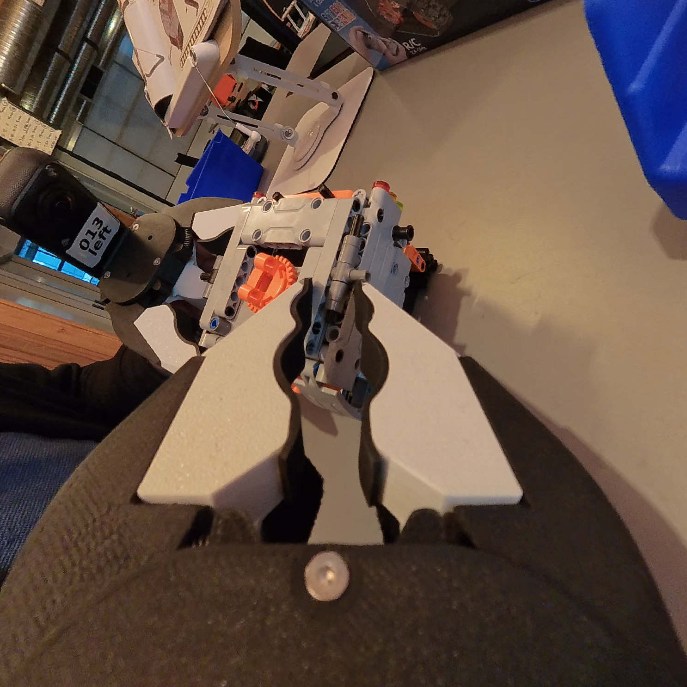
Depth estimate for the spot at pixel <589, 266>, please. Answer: 16.7 cm
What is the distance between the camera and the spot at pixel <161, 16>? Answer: 38.6 cm
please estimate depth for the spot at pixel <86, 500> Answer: 6.3 cm
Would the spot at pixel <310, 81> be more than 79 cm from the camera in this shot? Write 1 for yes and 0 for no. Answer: 0
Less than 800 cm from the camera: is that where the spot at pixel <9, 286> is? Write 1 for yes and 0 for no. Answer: 1
